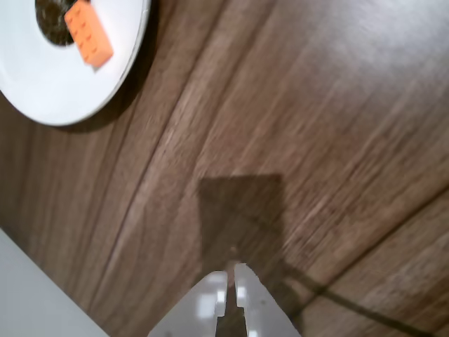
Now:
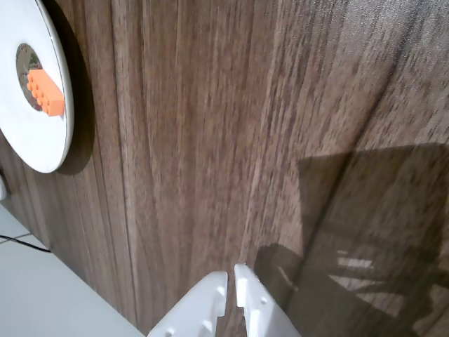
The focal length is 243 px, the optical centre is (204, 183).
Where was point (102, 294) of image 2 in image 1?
[47, 269]
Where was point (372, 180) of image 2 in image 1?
[417, 240]
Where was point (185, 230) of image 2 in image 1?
[210, 232]
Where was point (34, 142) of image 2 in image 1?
[29, 78]
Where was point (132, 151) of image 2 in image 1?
[177, 138]
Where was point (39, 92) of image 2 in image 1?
[84, 31]
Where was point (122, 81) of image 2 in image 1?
[201, 68]
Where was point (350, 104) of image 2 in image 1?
[427, 182]
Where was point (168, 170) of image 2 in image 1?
[216, 172]
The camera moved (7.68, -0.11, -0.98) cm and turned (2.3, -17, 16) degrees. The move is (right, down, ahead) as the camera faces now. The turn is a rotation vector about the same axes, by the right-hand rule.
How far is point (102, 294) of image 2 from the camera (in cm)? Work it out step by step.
Match in image 1: (47, 269)
Lens distortion: small
Without the rotation = (47, 269) rotated by (-2.3, 17, -16) degrees = (159, 296)
Parallax in x = 159 - 102 = 57 px
Pixels from centre = 159 - 204 = -45 px
Depth = (focal length · move right - pixels from centre · move ahead) / parallax = (243 · 7.68 - (-45) · (-0.98)) / 57 = (1866.24 - 44.1) / 57 = 1822.14 / 57 = 32.0 cm
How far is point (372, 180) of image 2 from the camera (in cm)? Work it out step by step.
Match in image 1: (417, 240)
Lens distortion: small
Without the rotation = (417, 240) rotated by (-2.3, 17, -16) degrees = (613, 176)
Parallax in x = 613 - 372 = 241 px
Pixels from centre = 613 - 204 = 409 px
Depth = (focal length · move right - pixels from centre · move ahead) / parallax = (243 · 7.68 - 409 · (-0.98)) / 241 = (1866.24 - (-400.82)) / 241 = 2267.06 / 241 = 9.4 cm
